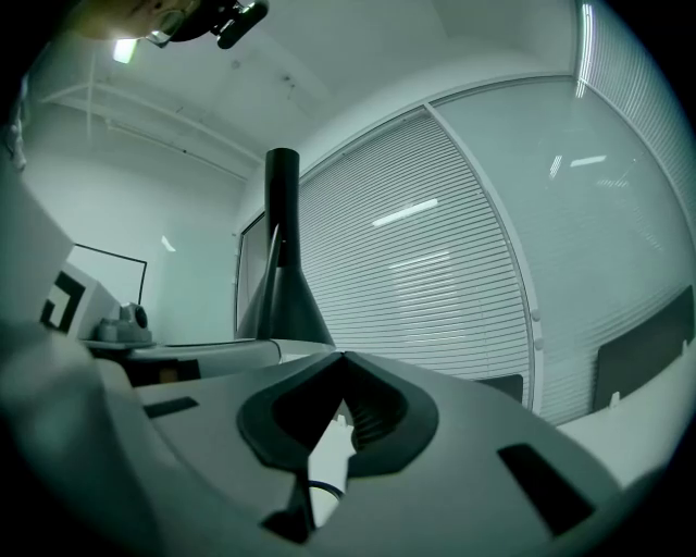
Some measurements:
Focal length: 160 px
In this image, which is closer: the point at (252,274) or the point at (359,231)? Answer in JSON. Answer: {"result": "point at (359,231)"}
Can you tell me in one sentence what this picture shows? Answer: A fisheye view of a bright room with glass panels and horizontal blinds, a tall black funnel-shaped object, and a small white pointed object in a dark opening on a grey surface in the foreground.
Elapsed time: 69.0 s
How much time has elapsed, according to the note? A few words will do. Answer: 69.0 seconds
Work out whether the point at (302,203) or the point at (351,318) is the more distant one. Answer in JSON. Answer: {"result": "point at (302,203)"}
How much deeper does the point at (405,254) sit in the image than the point at (283,288) (centimetres)? Answer in JSON. Answer: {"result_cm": 44.9}
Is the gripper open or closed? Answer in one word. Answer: Unclear
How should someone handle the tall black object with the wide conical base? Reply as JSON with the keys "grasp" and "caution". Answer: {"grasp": "hold it around the narrow upright column", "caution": "keep it upright and move it slowly so it does not tip"}
What is the depth value of the point at (370,128) (centimetres)? Answer in JSON. Answer: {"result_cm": 81.8}
